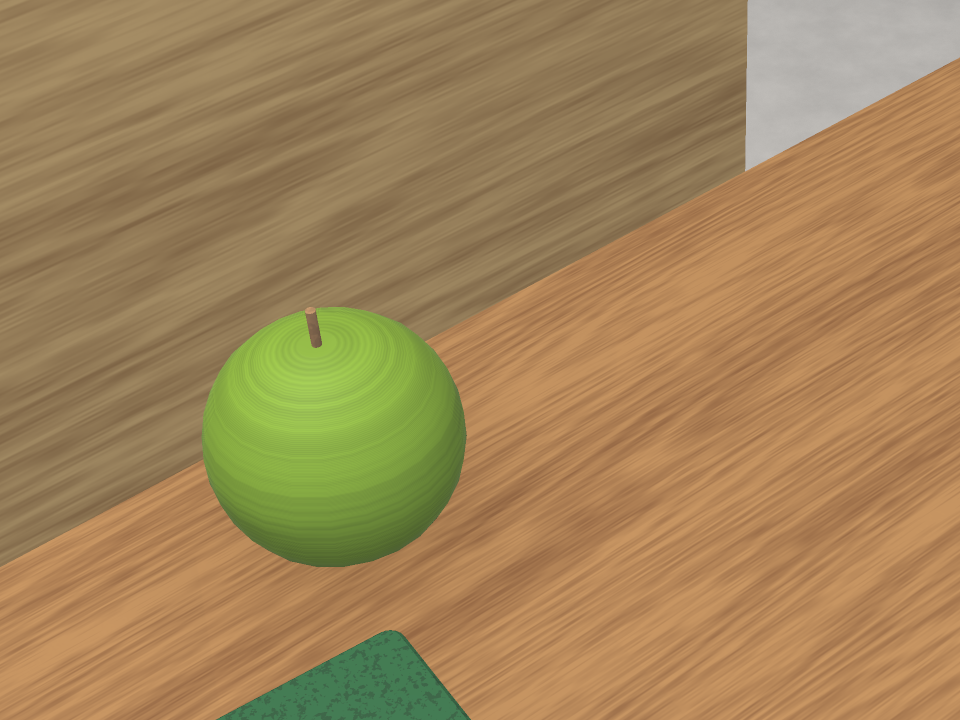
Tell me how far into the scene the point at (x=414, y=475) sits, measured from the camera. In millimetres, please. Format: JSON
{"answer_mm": 399}
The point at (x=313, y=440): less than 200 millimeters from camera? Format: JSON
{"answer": false}
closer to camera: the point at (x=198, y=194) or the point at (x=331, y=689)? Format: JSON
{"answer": "point at (x=331, y=689)"}
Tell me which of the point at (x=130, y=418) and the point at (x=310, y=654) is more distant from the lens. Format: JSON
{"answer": "point at (x=130, y=418)"}
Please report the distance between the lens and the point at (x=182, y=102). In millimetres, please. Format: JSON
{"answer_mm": 764}
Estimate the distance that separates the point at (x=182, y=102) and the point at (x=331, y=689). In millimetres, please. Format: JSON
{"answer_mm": 464}
